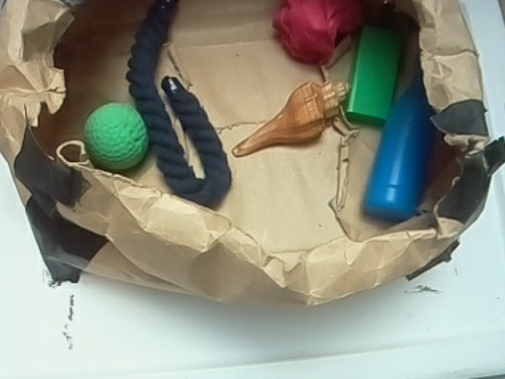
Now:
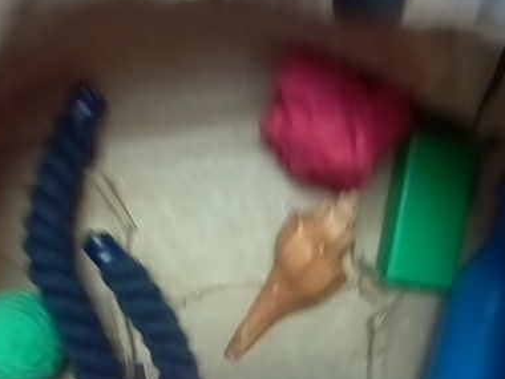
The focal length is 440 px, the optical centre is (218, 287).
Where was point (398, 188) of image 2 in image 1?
[355, 58]
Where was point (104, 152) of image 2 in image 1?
[173, 38]
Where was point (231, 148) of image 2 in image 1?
[254, 38]
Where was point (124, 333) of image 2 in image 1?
[182, 139]
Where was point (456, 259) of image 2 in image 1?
[391, 100]
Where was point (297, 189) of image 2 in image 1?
[294, 64]
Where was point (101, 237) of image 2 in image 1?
[172, 80]
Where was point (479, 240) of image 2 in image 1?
[404, 89]
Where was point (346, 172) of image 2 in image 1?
[323, 38]
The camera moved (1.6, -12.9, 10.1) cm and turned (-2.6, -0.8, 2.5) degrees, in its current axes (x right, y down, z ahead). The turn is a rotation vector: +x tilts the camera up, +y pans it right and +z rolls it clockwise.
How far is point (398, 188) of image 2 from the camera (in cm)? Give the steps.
In image 1: (355, 58)
Lens distortion: too large to triangulate
Depth by eye ≈ 17.7 cm
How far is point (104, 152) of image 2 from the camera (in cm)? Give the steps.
In image 1: (173, 38)
Lens distortion: too large to triangulate
Depth by eye ≈ 19.7 cm
